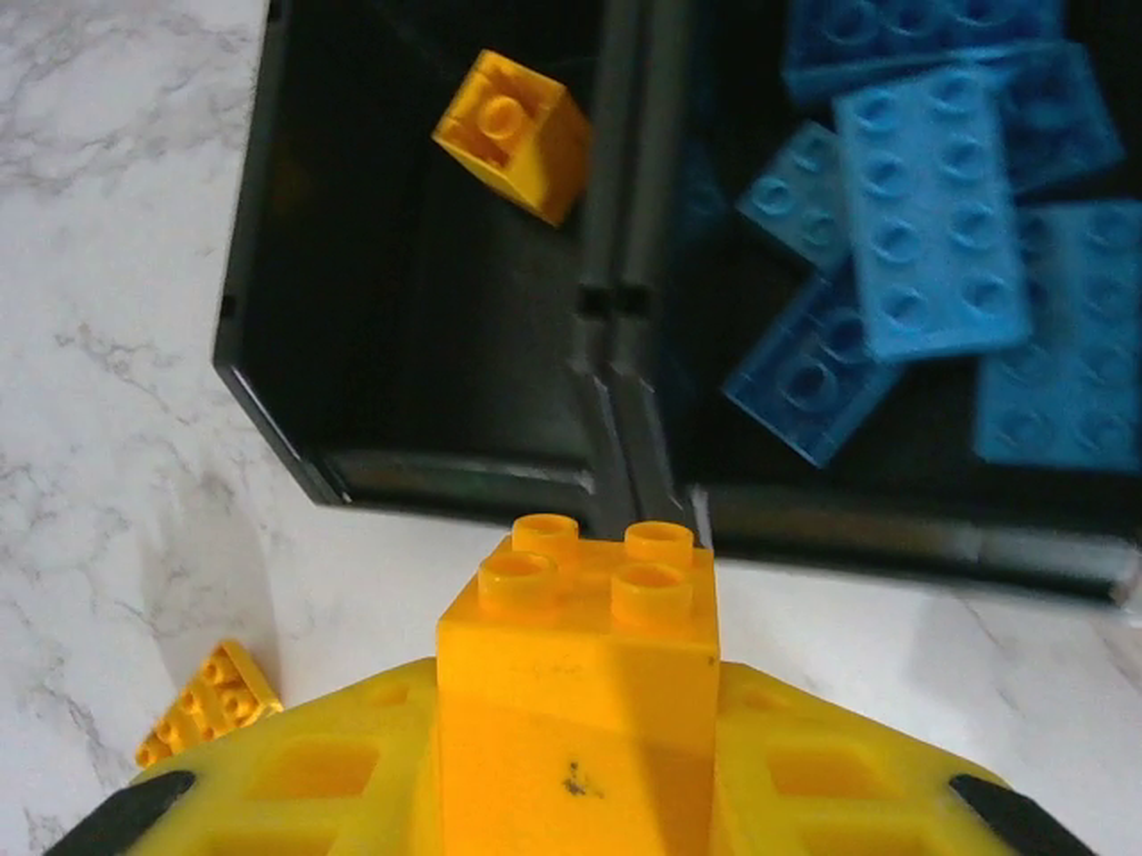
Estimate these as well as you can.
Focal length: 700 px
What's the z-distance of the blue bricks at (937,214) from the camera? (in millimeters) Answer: 157 mm
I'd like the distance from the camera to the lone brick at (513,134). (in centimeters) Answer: 20.9 cm
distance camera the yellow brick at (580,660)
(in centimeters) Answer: 7.0 cm
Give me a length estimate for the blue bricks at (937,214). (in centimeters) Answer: 6.5 cm
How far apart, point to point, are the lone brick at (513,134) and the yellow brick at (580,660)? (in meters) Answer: 0.180 m
